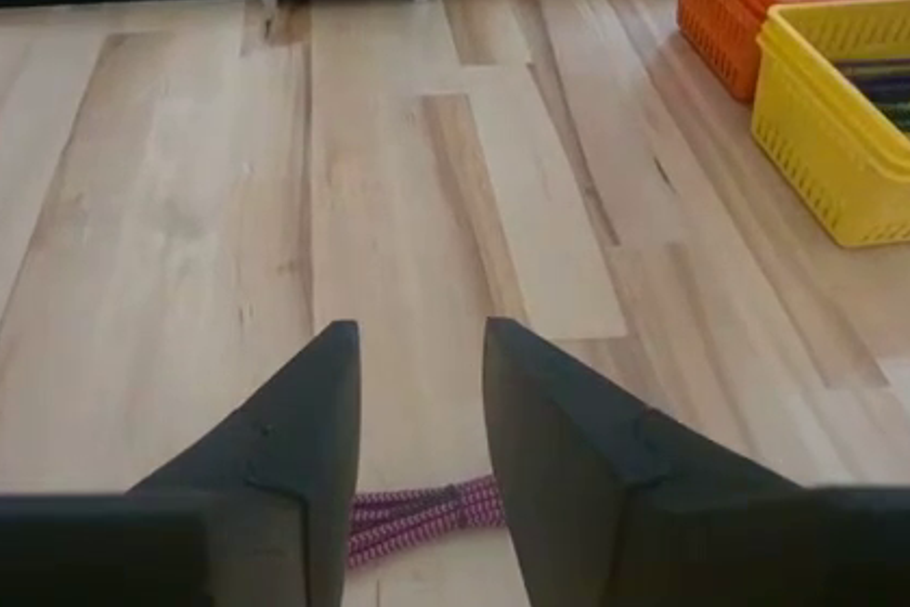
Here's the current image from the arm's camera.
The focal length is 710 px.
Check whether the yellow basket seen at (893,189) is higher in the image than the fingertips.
Yes.

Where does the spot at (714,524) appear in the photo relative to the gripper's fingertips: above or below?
The spot at (714,524) appears below the gripper's fingertips in the photo.

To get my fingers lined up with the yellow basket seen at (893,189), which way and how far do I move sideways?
Lining my fingers up with the yellow basket takes a sideways move of 21.0 cm right.

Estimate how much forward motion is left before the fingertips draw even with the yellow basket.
The fingertips would draw even with the yellow basket after a forward move of 17.9 cm.

